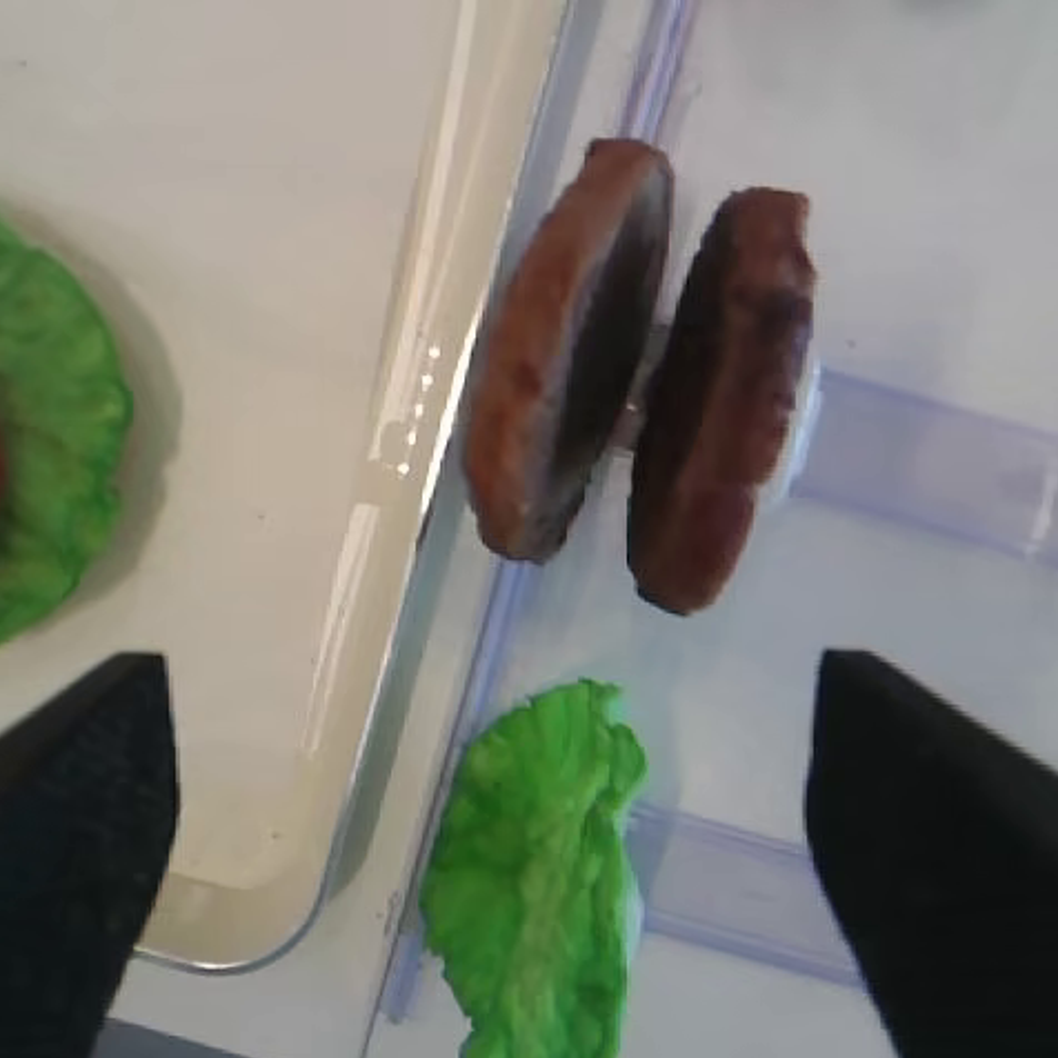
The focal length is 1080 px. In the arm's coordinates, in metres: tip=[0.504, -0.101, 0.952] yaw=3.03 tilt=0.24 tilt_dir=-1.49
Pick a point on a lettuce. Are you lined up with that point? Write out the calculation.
Lettuce: at (530, 890)
Where the gripper would land: (510, 555)
Offset right in the picture ≈ 0.004 m
Offset up in the picture ≈ -0.093 m
Picture right, in the arm's axes = (cos(yaw), sin(yaw)) = (cos(3.03), sin(3.03)) = (-0.994, 0.111)
Picture up, in the arm's axes = (-sin(yaw), cos(yaw)) = (-0.111, -0.994)
Move = offset right * picture right + offset up * picture up = 0.004 * (-0.994, 0.111) + (-0.093) * (-0.111, -0.994) = (0.006, 0.093) m
New position = tip + move = (0.504, -0.101) + (0.006, 0.093) = (0.510, -0.008) m
Length of the move = sqrt(0.006^2 + 0.093^2) = 0.093 m
Lined up (within 0.02 m)? 0.093 >= 0.02, so no
